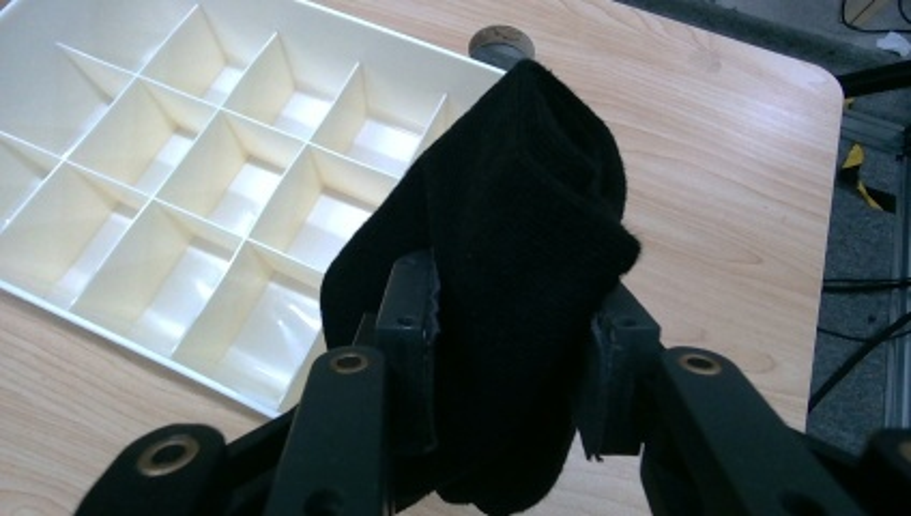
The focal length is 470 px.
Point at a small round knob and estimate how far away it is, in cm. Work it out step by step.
Location: (499, 44)
Edges: (474, 35), (534, 58)
Apparent size = √((534 - 474)² + (58 - 35)²) = 64 px
Physical size ≈ 4.9 cm
Distance from the camera = focal length × physical size / apparent size = 470 × 4.9 / 64 = 36.0 cm
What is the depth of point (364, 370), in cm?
6.8
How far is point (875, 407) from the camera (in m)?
0.873
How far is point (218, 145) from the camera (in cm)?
27.6
